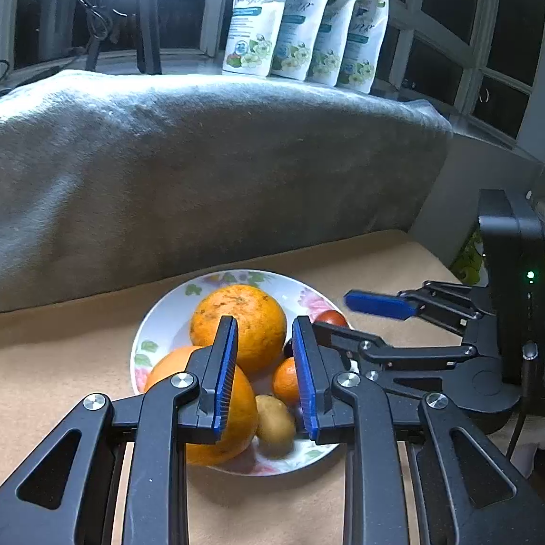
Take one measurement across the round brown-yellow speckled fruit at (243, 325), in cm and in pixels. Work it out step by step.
Physical span ≈ 6.8 cm
Endpoints: (200, 302), (282, 346)
Span in pixels = √((282 - 200)² + (346 - 302)²) = 93 px
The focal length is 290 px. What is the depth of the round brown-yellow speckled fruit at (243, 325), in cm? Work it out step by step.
Depth = focal length × physical span / span in pixels = 290 × 6.8 / 93 = 21.2 cm
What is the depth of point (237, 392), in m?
0.133
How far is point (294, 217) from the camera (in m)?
0.298
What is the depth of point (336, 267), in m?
0.325
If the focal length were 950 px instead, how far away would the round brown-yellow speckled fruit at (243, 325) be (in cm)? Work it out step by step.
Depth = focal length × physical span / span in pixels = 950 × 6.8 / 93 = 69.5 cm
